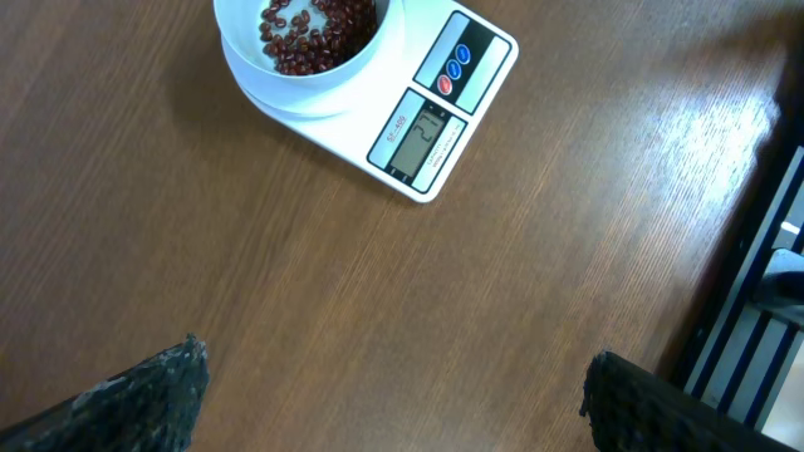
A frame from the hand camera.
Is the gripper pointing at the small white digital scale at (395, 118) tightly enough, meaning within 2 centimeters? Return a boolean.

true

